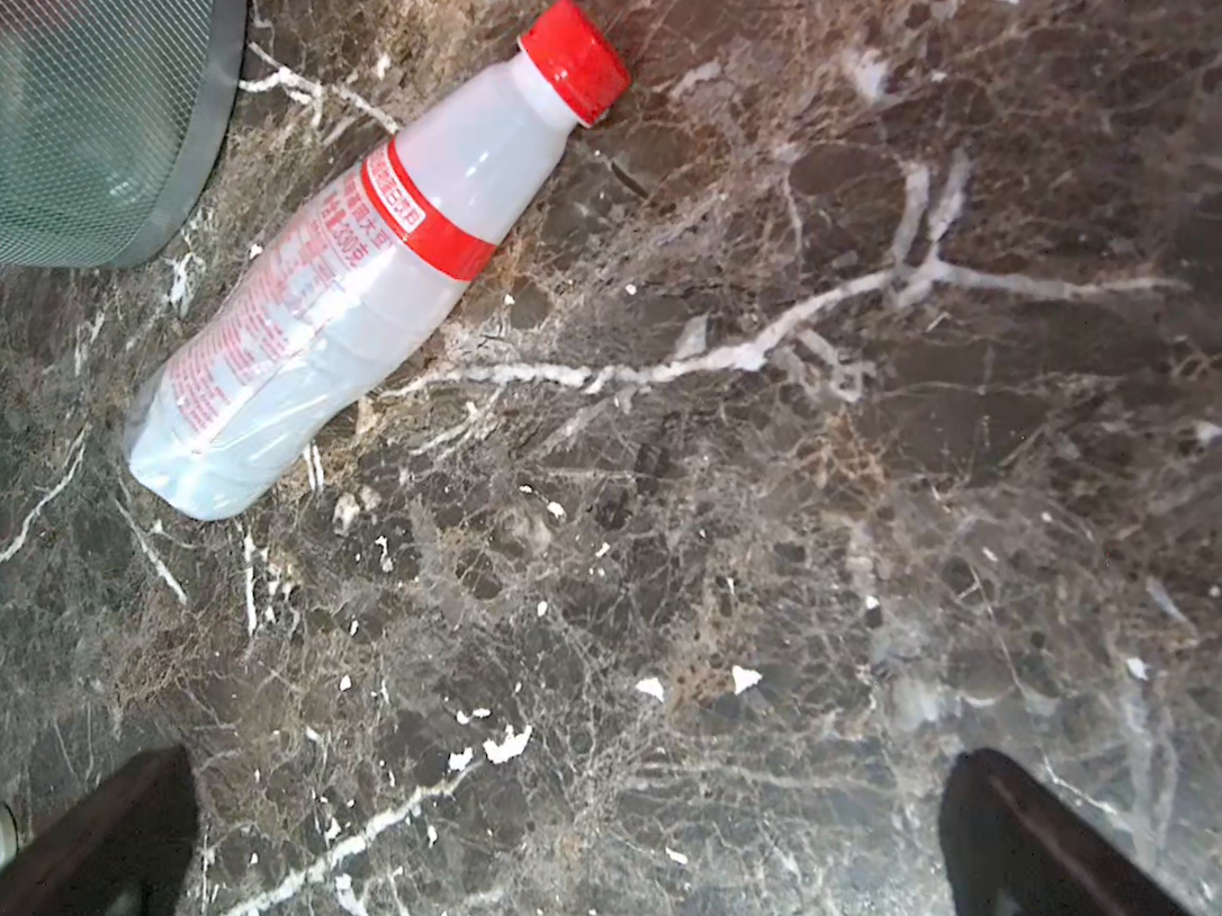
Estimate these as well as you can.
The milky white plastic bottle at x=343, y=296 is approximately 51 millimetres in width.
The distance from the camera to the red cap at x=562, y=43 is 204 millimetres.
The real-world length of the milky white plastic bottle at x=343, y=296 comes to approximately 198 millimetres.
The estimated depth of the milky white plastic bottle at x=343, y=296 from the camera is 222 millimetres.
